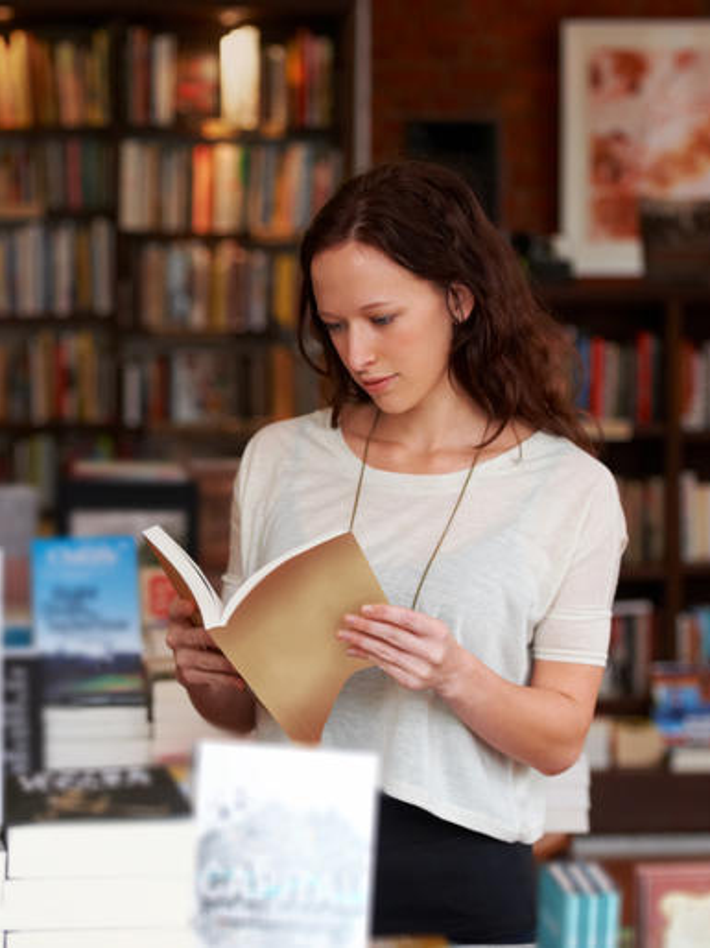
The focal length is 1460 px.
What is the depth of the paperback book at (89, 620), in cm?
173.7
